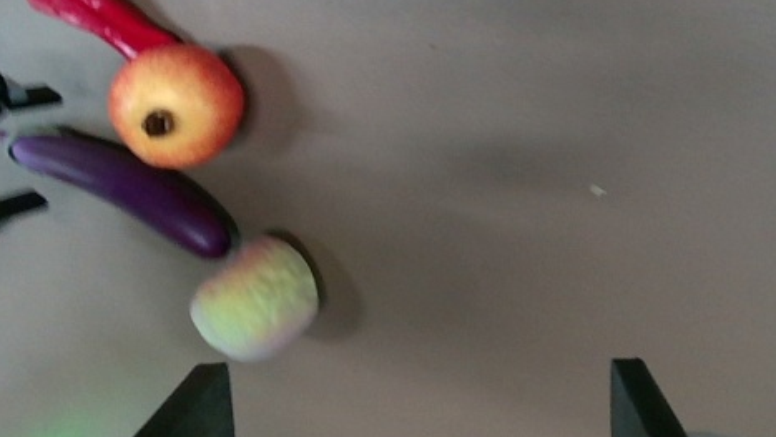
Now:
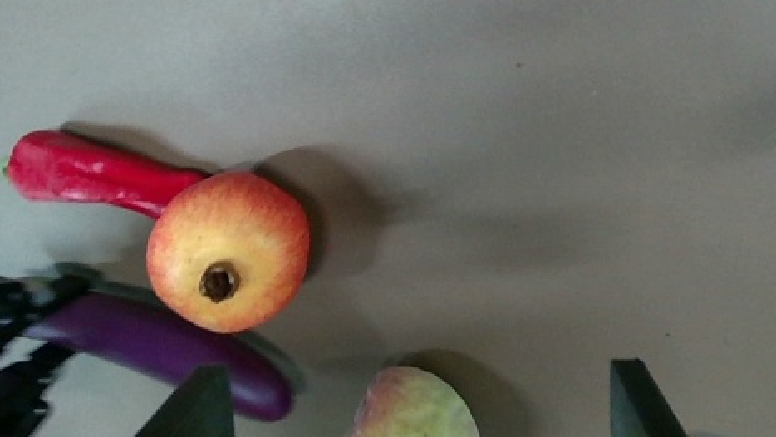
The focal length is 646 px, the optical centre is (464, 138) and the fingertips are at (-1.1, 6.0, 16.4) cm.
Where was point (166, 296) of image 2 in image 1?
[116, 121]
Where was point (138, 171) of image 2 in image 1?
[127, 18]
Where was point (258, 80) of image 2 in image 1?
out of view
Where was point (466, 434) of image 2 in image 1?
[305, 303]
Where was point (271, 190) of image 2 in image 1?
[223, 71]
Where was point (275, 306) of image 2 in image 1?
[195, 158]
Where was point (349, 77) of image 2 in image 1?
[309, 7]
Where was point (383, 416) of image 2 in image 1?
[247, 267]
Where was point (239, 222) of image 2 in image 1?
[188, 85]
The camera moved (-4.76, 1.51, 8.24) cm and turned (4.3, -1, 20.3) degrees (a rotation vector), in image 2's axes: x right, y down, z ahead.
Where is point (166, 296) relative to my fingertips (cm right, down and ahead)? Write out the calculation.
Same point in image 1: (116, 121)
Lens distortion: small, but the parallax is too slight for a reliable depth
Estimated depth ~ 29.6 cm
Right of the camera ~ -13.8 cm
Down from the camera ~ 7.3 cm
From the fingertips = (right, down, depth) - fingertips = (-13.8, 7.3, 29.6) - (-1.1, 6.0, 16.4) = (-12.7, 1.3, 13.2) cm
Between the fingers? no
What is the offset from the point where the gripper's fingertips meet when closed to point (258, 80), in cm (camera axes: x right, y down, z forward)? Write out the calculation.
Same point in image 1: out of view, so can't triangulate
Estimated depth ~ 32.9 cm
Right of the camera = (x - centre x) * depth / focal length = (258 - 464) * 32.9 / 646 = -10.5 cm
Down from the camera = (y - centre y) * depth / focal length = (80 - 138) * 32.9 / 646 = -3.0 cm
From the fingertips = (right, down, depth) - fingertips = (-10.5, -3.0, 32.9) - (-1.1, 6.0, 16.4) = (-9.4, -9.0, 16.5) cm
Between the fingers? no
